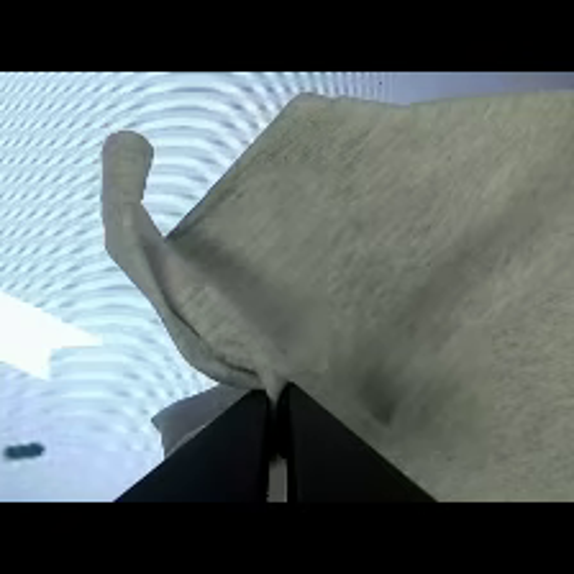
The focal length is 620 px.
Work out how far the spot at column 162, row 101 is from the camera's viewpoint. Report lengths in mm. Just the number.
244

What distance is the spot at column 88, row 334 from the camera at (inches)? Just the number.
9.6

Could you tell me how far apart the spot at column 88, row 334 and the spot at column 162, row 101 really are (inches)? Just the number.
3.8

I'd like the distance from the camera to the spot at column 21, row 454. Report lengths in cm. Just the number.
24.0

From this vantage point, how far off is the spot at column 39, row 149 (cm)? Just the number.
23.6

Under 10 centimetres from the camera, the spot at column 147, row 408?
no

